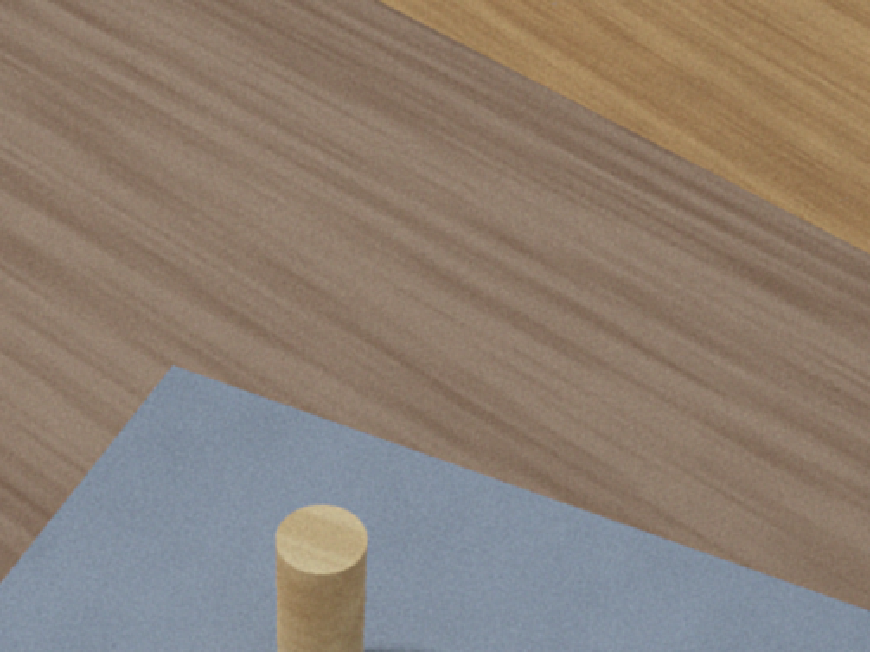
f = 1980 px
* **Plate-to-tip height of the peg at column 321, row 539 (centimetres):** 3.9
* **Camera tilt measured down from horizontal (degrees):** 43
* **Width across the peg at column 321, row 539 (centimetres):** 1.5
